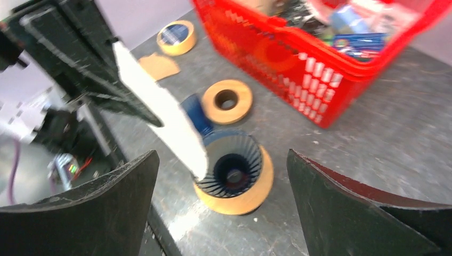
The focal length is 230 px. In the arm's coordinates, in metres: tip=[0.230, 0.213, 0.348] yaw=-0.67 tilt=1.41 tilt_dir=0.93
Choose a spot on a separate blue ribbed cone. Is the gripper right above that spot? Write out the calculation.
Separate blue ribbed cone: pixel (233, 149)
Going straight down, the gripper lands at: (248, 209)
Offset right in the image: about -0.016 m
Offset up in the image: about 0.087 m
Image right, in the arm's axes = (cos(yaw), sin(yaw)) = (cos(-0.67), sin(-0.67)) = (0.784, -0.621)
Image up, in the arm's axes = (-sin(yaw), cos(yaw)) = (0.621, 0.784)
Move = offset right * image right + offset up * image up = -0.016 * (0.784, -0.621) + 0.087 * (0.621, 0.784) = (0.041, 0.078) m
Target = tip + move = (0.230, 0.213) + (0.041, 0.078) = (0.271, 0.291) m
Distance to move = sqrt(0.041^2 + 0.078^2) = 0.088 m
Lined up (within 0.02 m)? 0.088 >= 0.02, so no
